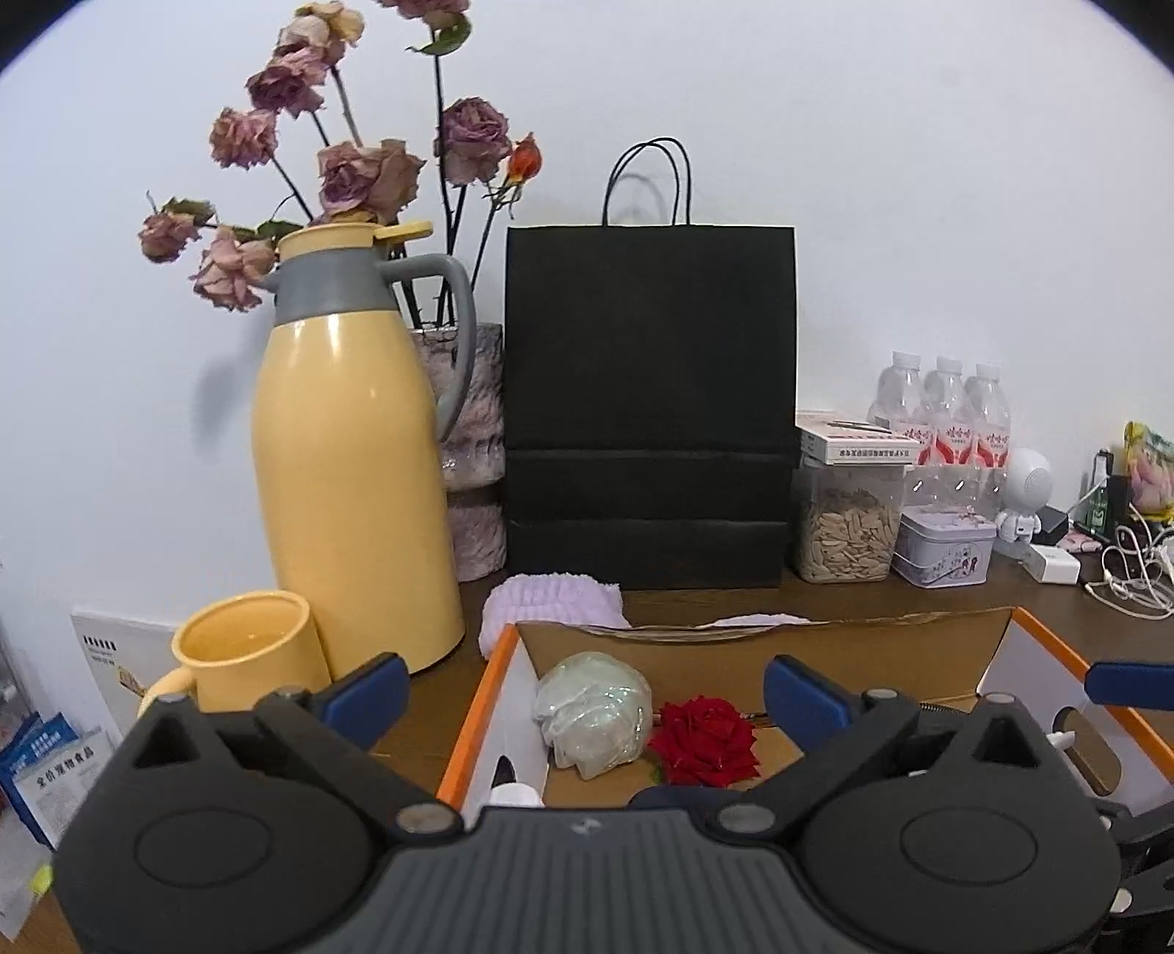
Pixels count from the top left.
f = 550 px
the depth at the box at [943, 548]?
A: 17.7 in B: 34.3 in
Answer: A: 17.7 in
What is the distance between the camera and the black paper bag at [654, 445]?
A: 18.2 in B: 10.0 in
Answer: A: 18.2 in
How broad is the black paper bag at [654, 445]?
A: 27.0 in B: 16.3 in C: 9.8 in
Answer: C: 9.8 in
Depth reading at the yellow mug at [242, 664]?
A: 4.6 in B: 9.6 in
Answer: B: 9.6 in
